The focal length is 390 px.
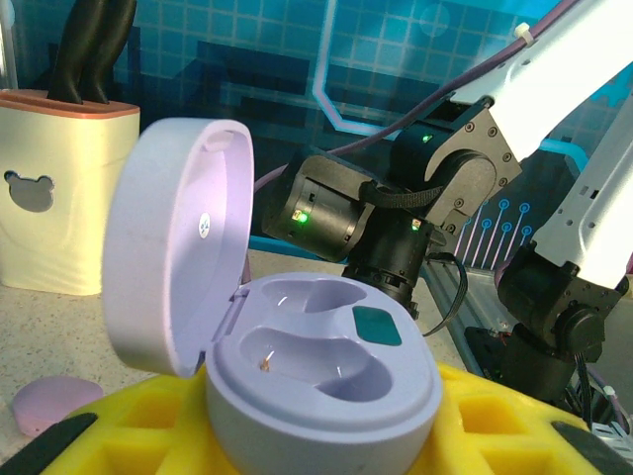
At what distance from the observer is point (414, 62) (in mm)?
584

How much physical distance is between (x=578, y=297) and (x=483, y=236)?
0.364 meters

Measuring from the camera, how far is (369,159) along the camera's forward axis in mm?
638

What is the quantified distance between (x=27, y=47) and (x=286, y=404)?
2.535 ft

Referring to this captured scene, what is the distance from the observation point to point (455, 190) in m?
0.247

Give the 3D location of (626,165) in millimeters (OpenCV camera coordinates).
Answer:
(245, -56, 300)

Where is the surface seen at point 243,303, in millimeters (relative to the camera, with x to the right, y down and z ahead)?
(-15, 14, 79)

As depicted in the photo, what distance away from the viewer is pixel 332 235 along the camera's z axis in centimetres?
26.1

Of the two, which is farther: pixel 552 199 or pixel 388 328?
pixel 552 199

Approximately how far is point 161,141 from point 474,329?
507mm

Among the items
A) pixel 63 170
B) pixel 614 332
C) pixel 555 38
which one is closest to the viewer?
pixel 555 38

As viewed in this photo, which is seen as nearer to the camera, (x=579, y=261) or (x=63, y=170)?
(x=579, y=261)

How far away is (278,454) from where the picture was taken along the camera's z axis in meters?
0.051

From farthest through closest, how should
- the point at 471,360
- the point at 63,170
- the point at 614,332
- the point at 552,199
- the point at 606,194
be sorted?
the point at 552,199
the point at 614,332
the point at 471,360
the point at 63,170
the point at 606,194

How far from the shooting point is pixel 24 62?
604 mm

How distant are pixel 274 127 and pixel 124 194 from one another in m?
0.599

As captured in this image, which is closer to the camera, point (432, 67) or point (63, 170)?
point (63, 170)

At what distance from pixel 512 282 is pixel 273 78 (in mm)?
451

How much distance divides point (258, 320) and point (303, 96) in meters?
0.585

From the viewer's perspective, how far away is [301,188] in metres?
0.250

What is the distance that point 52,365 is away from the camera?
335 millimetres

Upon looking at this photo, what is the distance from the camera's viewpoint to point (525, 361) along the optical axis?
37.0 centimetres

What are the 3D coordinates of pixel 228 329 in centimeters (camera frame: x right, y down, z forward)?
(-1.6, 1.7, 6.9)
